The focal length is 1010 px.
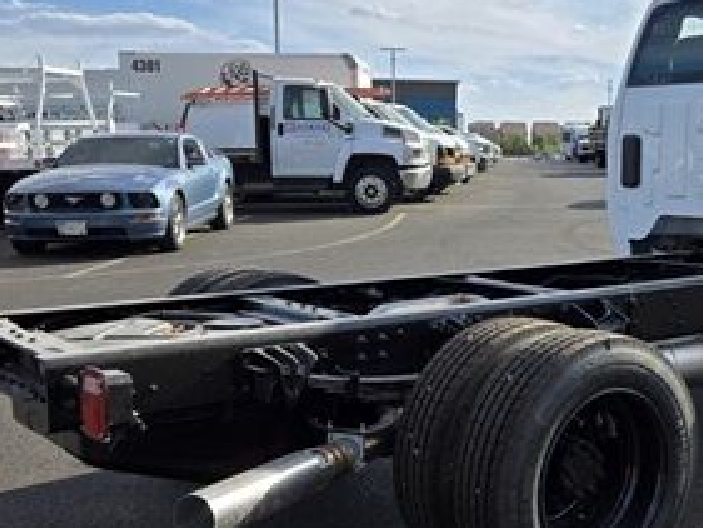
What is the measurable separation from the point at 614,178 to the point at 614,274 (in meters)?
0.97

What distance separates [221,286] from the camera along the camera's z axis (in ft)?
15.9

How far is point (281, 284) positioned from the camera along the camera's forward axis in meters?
4.89

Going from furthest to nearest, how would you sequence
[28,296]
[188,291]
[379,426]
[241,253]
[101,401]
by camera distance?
1. [241,253]
2. [28,296]
3. [188,291]
4. [379,426]
5. [101,401]

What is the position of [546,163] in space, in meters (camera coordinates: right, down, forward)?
(9.69, -4.98, 49.72)

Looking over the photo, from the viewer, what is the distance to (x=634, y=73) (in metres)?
5.90

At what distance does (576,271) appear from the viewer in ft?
17.1

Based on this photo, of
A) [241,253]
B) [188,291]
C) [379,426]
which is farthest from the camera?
[241,253]

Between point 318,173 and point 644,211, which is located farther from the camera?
point 318,173

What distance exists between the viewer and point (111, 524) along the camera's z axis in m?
4.31

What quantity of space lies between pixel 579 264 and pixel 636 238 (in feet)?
2.80

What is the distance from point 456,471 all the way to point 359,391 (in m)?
0.58

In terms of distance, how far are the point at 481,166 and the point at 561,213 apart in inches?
807

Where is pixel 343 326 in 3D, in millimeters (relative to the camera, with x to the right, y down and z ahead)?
(-18, 212, 3465)

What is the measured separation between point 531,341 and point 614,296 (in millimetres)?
982

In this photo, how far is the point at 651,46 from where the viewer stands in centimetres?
583

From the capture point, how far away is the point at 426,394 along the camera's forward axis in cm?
314

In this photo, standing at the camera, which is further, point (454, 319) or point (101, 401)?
point (454, 319)

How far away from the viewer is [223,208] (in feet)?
54.5

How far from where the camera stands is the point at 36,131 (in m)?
19.3

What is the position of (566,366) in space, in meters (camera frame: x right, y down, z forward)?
(0.66, 0.31, 3.05)

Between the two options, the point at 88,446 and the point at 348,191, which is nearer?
the point at 88,446

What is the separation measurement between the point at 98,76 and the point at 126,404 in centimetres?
2985
